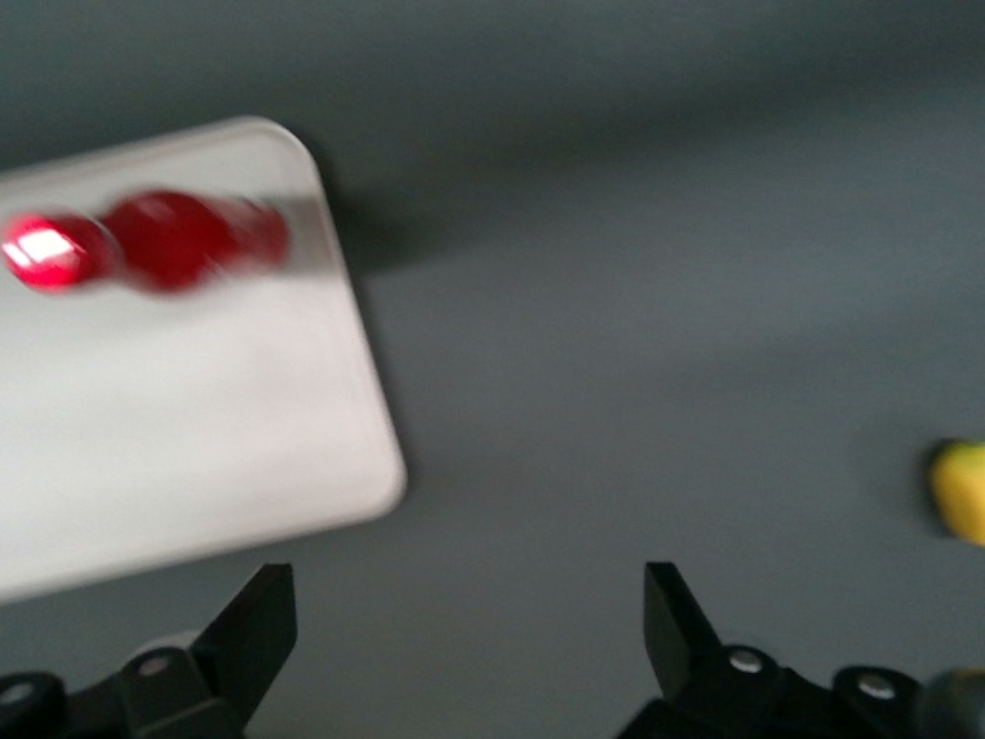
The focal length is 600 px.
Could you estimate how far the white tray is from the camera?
15.8 inches
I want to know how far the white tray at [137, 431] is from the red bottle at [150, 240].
8.5 inches
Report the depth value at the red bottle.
9.4 inches
